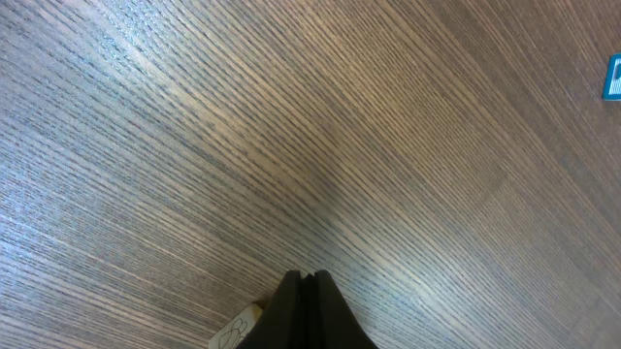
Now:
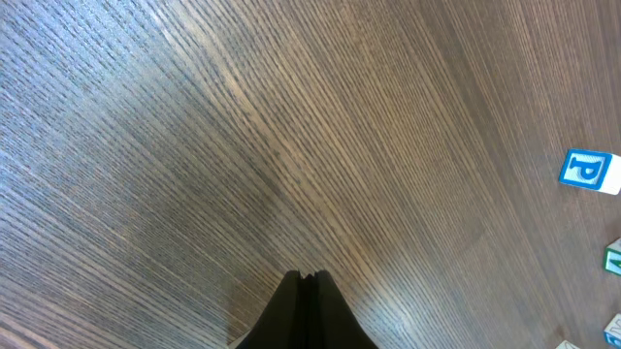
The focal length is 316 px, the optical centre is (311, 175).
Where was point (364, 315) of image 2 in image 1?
[366, 291]
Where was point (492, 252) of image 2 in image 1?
[522, 199]
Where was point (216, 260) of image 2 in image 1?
[171, 251]
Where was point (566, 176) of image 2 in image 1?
[612, 91]
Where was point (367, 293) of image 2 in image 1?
[364, 266]
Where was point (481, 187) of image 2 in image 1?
[490, 123]
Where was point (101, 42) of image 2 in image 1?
out of view
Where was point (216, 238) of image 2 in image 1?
[165, 229]
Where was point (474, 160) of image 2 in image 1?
[473, 91]
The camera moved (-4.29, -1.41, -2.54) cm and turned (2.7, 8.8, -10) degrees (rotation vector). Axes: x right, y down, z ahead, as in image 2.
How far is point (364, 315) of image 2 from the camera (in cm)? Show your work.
In image 1: (366, 291)
Lens distortion: small
With the camera's turn undone = (366, 291) rotated by (-2.7, -8.8, 10) degrees = (295, 311)
Parallax in x = 295 − 364 = -69 px
Pixels from centre = 295 − 311 = -16 px
Depth = (focal length × move right − pixels from centre × move ahead) / parallax = (316 × (-4.29) − (-16) × (-2.54)) / (-69) = (-1355.64 − 40.64) / (-69) = -1396.28 / (-69) = 20.2 cm
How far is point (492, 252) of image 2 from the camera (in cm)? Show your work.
In image 1: (522, 199)
Lens distortion: small
With the camera's turn undone = (522, 199) rotated by (-2.7, -8.8, 10) degrees = (451, 241)
Parallax in x = 451 − 492 = -41 px
Pixels from centre = 451 − 311 = 140 px
Depth = (focal length × move right − pixels from centre × move ahead) / parallax = (316 × (-4.29) − 140 × (-2.54)) / (-41) = (-1355.64 − (-355.6)) / (-41) = -1000.04 / (-41) = 24.4 cm
